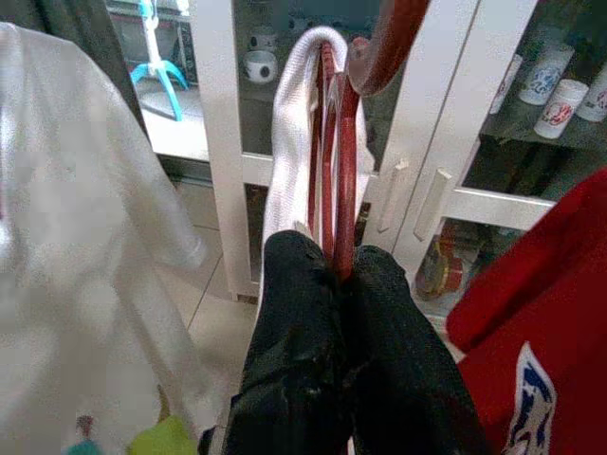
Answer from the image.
- Estimate the distance from the camera to pixel [406, 319]. Measure in m. Round it. Number only.
= 0.07
- In terms of depth, which comes first from the camera: pixel [459, 176] or pixel [442, 45]?
= pixel [442, 45]
- From the camera's point of view, is pixel [410, 305] more than 0.13m away?
= No.
- Can you measure pixel [459, 59] to pixel [410, 305] in m? Round it. Number only.
= 0.51
- What depth does the camera see pixel [65, 20] at in m? Round it. Number only.
= 0.72
- Estimate the camera's range to pixel [459, 59]. Measure in m. Round it. Number only.
= 0.49
- What is the Euclidean distance between pixel [406, 319] and pixel [442, 45] in m? Round it. Number only.
= 0.51
